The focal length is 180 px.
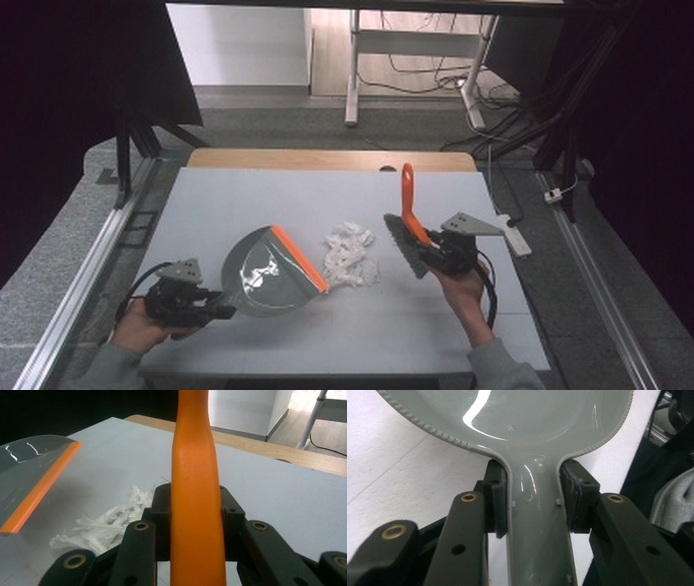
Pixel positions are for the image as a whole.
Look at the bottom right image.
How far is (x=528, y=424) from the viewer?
123 millimetres

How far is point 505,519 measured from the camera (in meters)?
0.086

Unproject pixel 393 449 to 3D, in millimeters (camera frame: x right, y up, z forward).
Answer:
(-112, 34, 156)

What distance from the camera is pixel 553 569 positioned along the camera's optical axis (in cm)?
8.1

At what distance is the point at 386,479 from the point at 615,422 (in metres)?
0.183

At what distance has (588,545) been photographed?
0.164 metres

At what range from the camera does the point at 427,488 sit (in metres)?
0.151

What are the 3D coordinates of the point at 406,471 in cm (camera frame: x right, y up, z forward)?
(-9.8, 1.3, 15.2)

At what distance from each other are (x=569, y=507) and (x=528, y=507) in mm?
20

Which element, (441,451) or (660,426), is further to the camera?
(660,426)

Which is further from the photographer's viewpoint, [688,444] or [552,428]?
[688,444]

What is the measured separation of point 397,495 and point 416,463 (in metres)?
0.031

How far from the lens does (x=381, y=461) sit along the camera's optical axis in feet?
0.493

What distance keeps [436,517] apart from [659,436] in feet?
3.722

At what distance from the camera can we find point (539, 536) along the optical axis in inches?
3.42

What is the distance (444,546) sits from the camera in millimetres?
54

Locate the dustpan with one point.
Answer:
[511, 414]

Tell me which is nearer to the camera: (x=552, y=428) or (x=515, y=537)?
(x=515, y=537)
